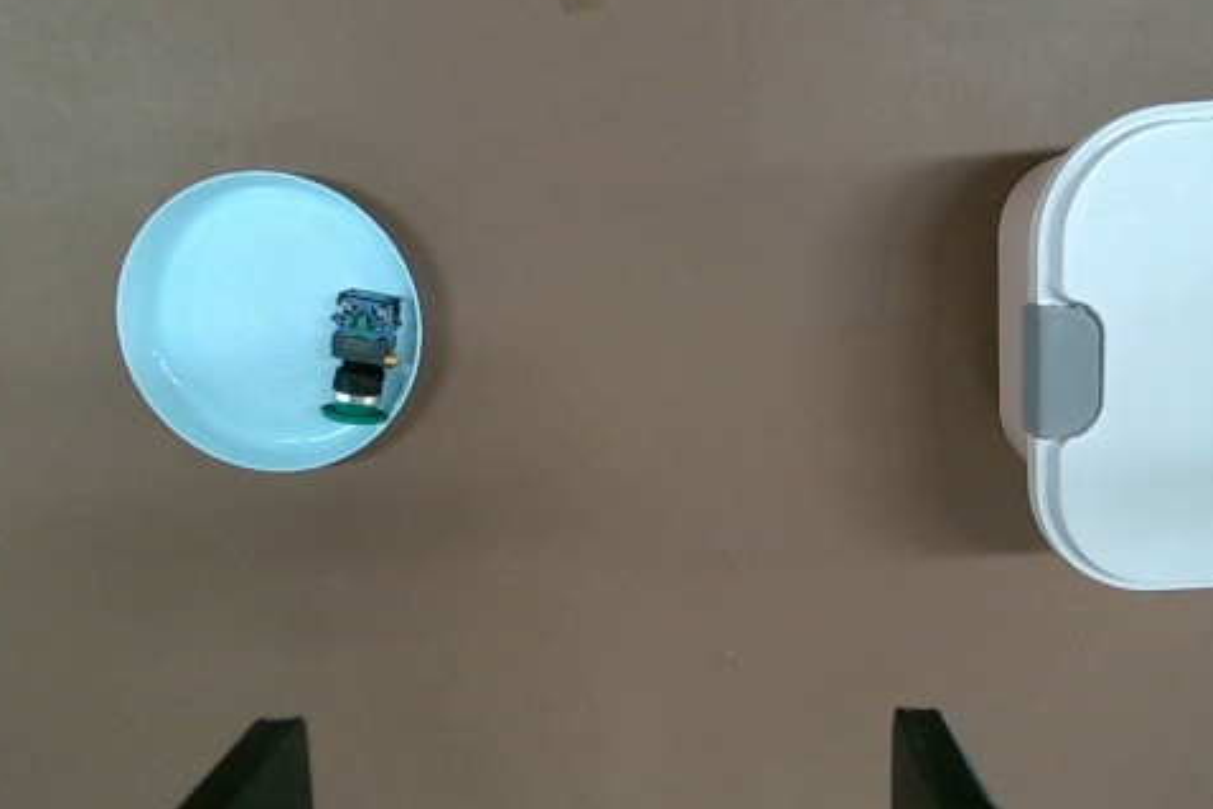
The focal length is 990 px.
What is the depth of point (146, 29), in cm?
58.0
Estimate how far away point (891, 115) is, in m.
0.592
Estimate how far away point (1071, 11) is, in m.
0.579
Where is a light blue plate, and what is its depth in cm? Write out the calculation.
Position in the image: (235, 276)
Edges: (269, 174), (269, 469)
Apparent size = 469 - 174 = 295 px
True size ~ 18.3 cm
Depth = focal length * true size / apparent size = 990 * 18.3 / 295 = 61.4 cm
